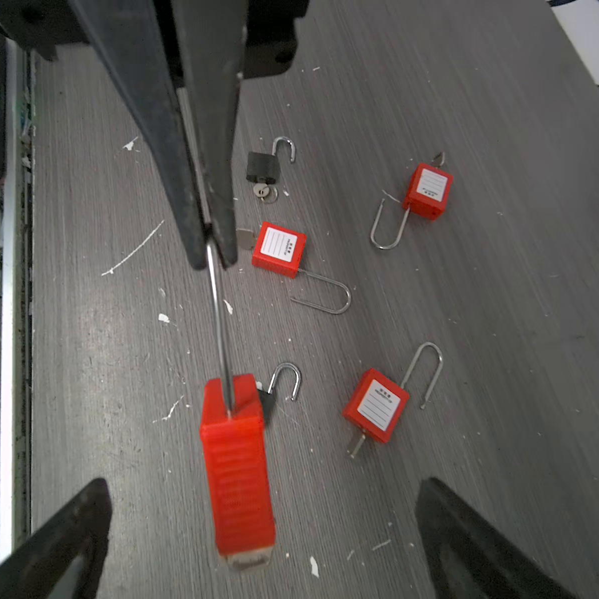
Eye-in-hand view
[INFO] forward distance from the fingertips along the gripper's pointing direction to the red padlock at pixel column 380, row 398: 6.2 in
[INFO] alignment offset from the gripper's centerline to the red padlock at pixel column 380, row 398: 3.9 in right / 4.3 in down
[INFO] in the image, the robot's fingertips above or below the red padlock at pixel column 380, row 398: below
